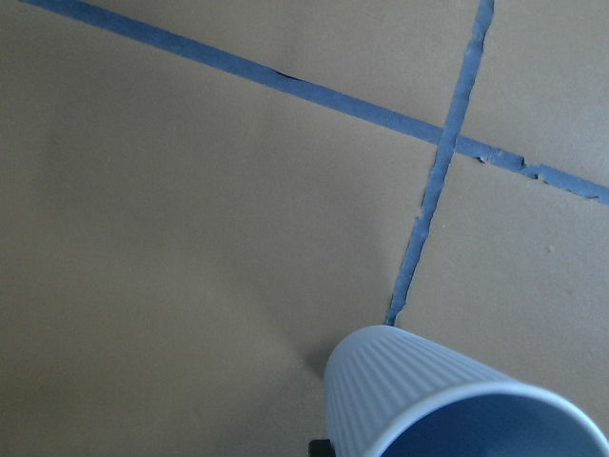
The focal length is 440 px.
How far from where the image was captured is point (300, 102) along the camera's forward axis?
0.778 ft

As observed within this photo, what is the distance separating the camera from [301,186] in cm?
23.9

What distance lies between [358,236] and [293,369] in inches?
3.20

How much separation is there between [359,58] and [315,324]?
0.147 m

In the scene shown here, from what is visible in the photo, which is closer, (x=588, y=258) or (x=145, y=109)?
(x=145, y=109)

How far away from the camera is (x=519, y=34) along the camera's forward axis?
0.823 ft

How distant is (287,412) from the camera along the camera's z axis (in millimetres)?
243

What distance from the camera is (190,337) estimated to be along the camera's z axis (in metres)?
0.235

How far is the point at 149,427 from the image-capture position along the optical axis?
0.768 feet

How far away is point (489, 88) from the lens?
9.84 inches

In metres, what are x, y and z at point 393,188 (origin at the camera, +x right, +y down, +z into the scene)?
(0.049, -0.023, 0.246)

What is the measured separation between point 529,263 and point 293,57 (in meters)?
0.178

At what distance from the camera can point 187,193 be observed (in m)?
0.232

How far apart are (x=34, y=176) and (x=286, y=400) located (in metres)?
0.175

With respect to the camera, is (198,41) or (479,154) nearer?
(198,41)

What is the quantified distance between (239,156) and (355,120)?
0.066 metres

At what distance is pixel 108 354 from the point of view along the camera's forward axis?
230 mm

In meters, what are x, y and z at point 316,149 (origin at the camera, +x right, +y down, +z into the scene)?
(0.006, -0.044, 0.239)

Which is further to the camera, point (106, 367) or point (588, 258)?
point (588, 258)

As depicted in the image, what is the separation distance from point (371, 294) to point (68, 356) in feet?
0.533

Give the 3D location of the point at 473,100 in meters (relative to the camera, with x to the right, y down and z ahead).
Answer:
(0.095, -0.074, 0.249)
